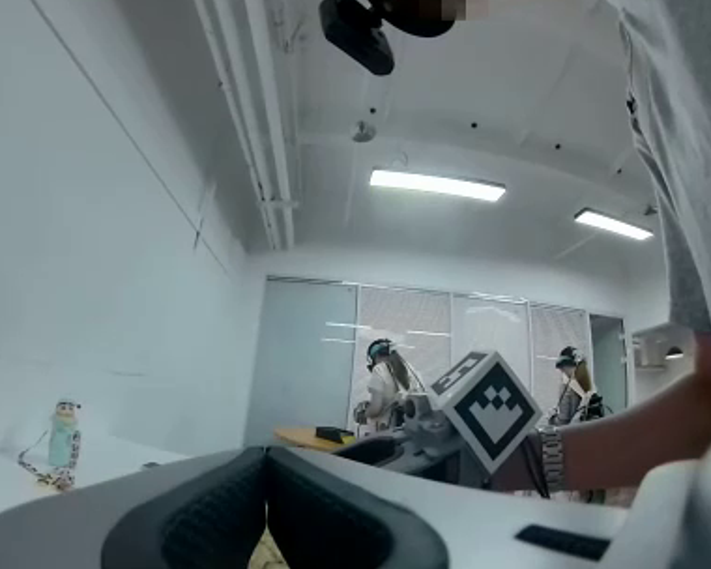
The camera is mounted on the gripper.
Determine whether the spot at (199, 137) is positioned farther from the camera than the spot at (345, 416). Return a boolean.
false
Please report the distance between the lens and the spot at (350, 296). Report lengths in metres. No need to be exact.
3.4 m
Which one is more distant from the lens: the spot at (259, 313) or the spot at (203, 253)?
the spot at (259, 313)
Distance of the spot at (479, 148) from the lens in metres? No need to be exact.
3.1 m
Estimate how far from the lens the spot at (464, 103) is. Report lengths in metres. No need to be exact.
2.8 m
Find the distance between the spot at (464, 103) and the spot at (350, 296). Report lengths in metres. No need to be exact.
2.4 m
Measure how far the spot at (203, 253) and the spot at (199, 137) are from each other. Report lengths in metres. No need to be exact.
0.9 m
